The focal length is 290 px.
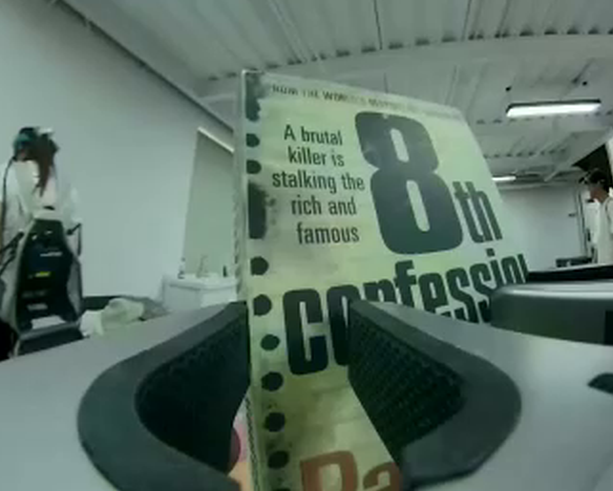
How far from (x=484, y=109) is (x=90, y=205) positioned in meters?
4.418

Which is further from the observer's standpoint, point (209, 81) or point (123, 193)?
point (209, 81)

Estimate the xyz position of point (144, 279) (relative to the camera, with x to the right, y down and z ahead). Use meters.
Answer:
(-1.467, 0.374, 2.508)

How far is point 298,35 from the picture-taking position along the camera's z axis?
197.2 cm

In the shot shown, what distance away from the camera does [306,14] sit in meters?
1.718

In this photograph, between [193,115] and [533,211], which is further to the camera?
[533,211]

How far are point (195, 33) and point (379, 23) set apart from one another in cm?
157.1

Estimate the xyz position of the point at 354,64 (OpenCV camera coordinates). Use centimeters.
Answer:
(44.6, -157.3, 219.0)

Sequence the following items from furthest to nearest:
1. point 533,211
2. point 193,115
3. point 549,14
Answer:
point 533,211 → point 193,115 → point 549,14

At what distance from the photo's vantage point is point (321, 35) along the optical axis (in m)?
1.964

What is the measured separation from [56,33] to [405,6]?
2660mm

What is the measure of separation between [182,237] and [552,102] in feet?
13.987

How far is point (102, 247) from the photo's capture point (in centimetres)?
205.2

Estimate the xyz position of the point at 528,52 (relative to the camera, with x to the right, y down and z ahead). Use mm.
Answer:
(1936, -1484, 1742)

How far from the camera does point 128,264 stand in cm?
233.2

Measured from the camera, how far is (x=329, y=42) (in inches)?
81.21

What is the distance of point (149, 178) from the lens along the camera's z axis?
2.463 metres

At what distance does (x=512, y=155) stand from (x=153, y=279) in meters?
6.038

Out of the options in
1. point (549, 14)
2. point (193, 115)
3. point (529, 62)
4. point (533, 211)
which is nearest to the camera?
point (549, 14)

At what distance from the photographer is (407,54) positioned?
2.046m

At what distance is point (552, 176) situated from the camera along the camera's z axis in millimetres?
4930

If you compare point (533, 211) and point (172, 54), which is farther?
point (533, 211)

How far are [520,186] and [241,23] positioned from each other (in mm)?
6015
